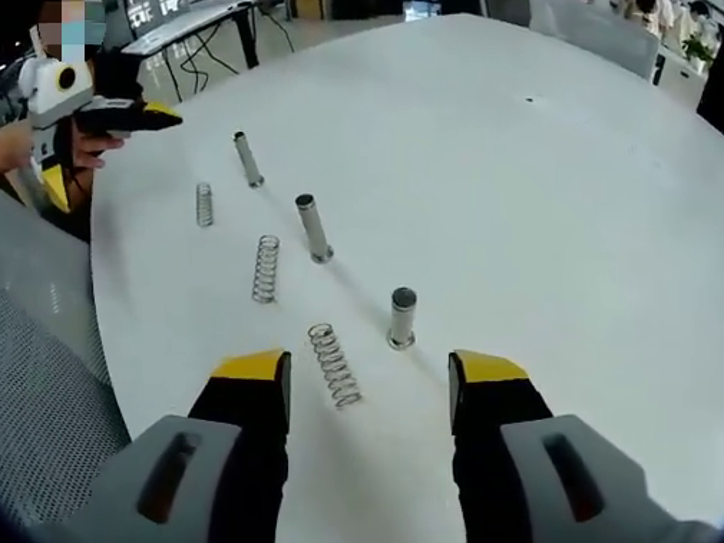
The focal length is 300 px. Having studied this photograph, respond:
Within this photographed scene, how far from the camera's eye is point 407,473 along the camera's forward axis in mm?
137

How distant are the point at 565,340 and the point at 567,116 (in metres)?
0.397

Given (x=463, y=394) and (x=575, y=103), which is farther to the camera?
(x=575, y=103)

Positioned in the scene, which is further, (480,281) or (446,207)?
(446,207)

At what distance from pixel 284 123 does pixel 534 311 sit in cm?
35.4

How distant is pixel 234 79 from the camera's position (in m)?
0.503

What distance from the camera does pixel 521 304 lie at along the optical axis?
19.0cm

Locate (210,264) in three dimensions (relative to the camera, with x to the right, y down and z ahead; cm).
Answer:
(-12.4, -0.3, 22.6)

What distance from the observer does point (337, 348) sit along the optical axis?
0.600ft

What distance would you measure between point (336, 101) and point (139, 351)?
1.301 ft

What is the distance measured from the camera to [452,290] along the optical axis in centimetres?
20.2

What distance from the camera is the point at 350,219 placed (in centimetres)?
24.5

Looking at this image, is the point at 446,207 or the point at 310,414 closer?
the point at 310,414

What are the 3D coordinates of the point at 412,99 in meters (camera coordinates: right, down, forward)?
(0.073, -0.243, 0.379)

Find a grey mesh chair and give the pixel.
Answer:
(3, 333)

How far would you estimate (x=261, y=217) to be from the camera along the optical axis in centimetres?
25.4

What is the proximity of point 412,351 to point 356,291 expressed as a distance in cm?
5.6

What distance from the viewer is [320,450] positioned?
0.147 metres
